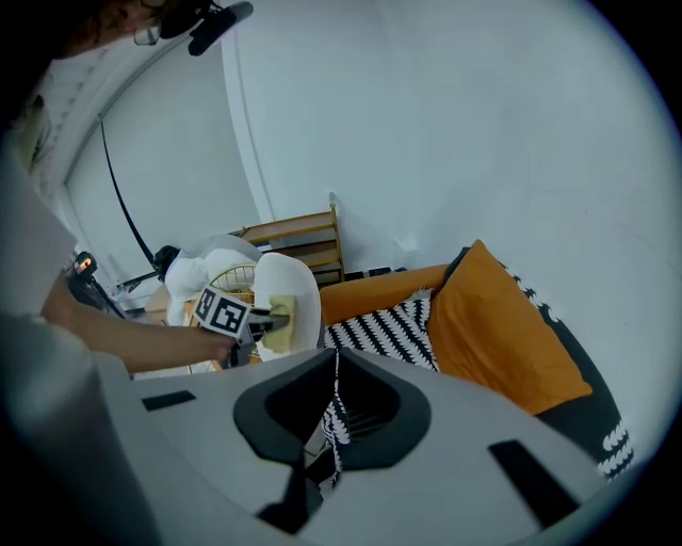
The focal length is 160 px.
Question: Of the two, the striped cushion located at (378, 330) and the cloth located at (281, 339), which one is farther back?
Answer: The striped cushion is the more distant one.

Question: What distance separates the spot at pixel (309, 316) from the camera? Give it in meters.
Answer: 0.347 m or so.

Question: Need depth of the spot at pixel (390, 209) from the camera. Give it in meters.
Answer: Maybe 1.160 m.

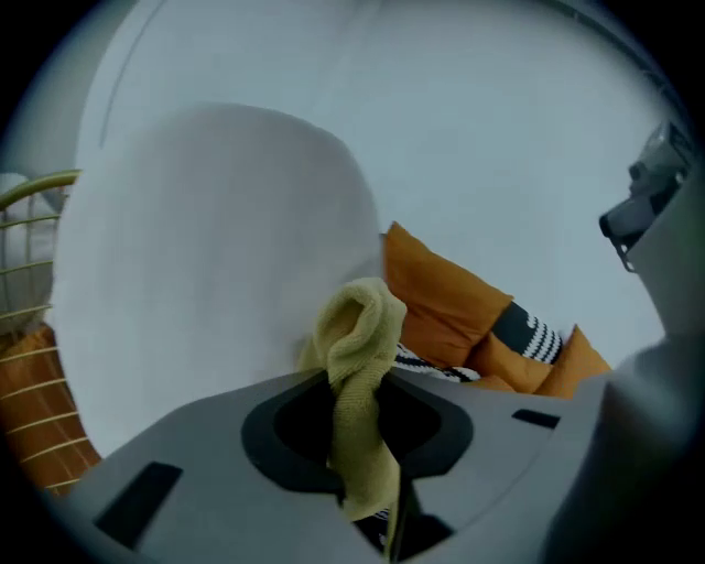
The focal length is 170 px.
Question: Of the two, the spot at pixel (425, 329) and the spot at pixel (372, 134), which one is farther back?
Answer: The spot at pixel (372, 134) is the more distant one.

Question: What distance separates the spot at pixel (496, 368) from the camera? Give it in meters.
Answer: 0.425 m or so.

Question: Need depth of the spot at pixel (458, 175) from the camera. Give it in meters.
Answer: Maybe 0.549 m.

